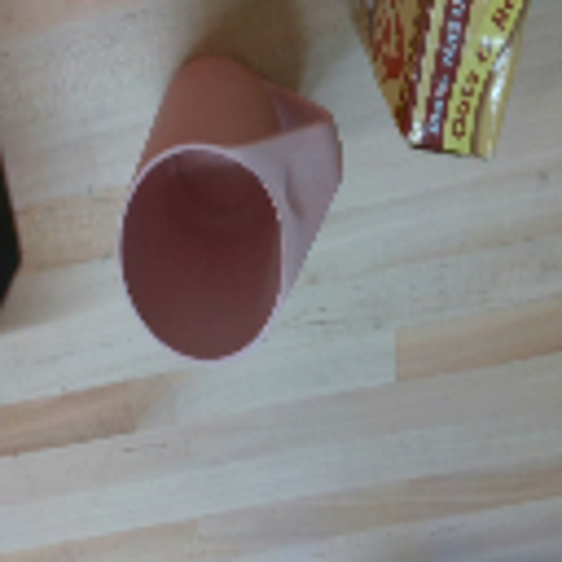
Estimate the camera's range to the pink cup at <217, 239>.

Approximately 32.3 cm.

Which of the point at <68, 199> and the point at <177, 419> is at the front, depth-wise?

Should be the point at <68, 199>.

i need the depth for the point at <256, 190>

Its depth is about 32.8 cm.

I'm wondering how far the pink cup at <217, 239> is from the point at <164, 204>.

That's roughly 3.6 cm.

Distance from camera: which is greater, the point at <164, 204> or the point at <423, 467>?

The point at <423, 467> lies farther out.

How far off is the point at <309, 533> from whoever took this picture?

Close to 43.2 cm.

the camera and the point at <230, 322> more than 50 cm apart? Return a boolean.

False

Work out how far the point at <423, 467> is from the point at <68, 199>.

Roughly 28.6 cm.

